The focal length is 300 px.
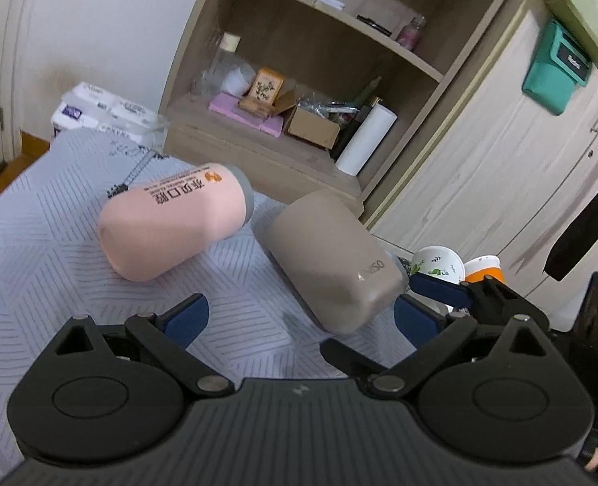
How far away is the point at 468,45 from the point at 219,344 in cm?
61.5

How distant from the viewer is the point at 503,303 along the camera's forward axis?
0.180 meters

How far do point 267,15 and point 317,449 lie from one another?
82.3 cm

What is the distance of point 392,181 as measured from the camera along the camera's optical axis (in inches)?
23.36

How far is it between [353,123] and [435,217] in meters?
0.282

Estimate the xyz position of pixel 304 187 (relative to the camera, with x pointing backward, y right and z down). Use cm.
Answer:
(-60.4, 1.1, -11.3)

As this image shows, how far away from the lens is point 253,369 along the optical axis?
189mm

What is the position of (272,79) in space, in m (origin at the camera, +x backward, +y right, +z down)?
(-0.644, -0.064, -0.393)

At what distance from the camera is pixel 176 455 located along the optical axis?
39 millimetres

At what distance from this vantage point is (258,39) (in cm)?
63.9

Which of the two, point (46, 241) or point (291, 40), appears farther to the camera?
point (291, 40)

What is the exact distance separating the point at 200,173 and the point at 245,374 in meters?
0.143

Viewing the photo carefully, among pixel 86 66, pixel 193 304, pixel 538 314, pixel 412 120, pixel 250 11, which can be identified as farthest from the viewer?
pixel 86 66

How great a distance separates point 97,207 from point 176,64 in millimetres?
400

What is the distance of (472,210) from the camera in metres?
0.589

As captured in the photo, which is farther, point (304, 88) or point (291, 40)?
point (304, 88)

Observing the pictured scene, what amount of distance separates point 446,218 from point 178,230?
59.0 centimetres

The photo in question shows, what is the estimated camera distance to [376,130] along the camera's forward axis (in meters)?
0.603

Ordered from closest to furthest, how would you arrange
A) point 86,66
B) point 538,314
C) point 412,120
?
point 538,314 → point 412,120 → point 86,66

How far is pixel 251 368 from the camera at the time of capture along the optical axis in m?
0.189

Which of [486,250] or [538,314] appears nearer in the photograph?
[538,314]

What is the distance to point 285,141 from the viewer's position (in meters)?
0.643

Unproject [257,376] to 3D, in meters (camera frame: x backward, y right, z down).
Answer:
(-0.187, -0.028, 0.090)
